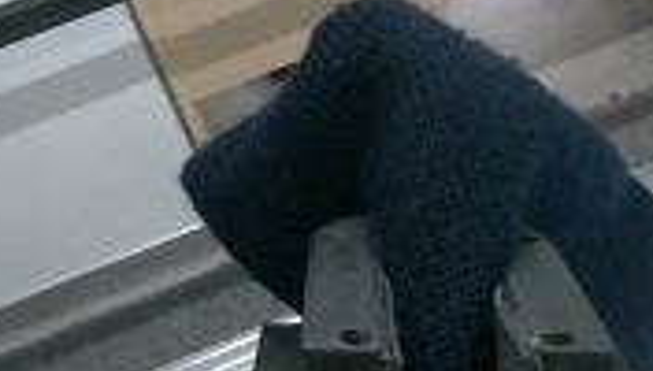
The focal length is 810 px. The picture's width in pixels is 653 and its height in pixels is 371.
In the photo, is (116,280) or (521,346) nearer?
(521,346)

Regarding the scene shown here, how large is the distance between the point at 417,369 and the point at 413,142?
0.03 m

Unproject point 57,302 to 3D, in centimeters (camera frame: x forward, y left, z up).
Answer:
(161.8, 54.0, -23.7)

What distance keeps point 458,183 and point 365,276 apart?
0.02 meters

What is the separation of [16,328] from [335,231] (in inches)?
65.23

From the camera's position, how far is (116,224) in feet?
5.17

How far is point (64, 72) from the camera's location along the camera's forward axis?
4.535ft

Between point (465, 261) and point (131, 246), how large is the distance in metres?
1.58

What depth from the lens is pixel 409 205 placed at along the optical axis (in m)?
0.10

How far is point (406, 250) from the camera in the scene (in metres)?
0.10

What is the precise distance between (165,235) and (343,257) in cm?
156.4

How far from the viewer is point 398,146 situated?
0.10 meters

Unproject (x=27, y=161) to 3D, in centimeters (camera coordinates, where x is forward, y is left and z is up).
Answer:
(144.4, 52.9, 4.1)

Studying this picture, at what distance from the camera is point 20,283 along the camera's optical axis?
1.58 meters

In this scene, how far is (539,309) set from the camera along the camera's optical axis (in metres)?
0.08

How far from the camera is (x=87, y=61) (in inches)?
54.49

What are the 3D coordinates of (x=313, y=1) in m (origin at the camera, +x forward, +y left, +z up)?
(1.492, 0.023, 0.332)

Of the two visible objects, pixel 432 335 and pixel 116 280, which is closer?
pixel 432 335

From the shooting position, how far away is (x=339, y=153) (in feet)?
0.38

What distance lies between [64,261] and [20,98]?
0.36 metres
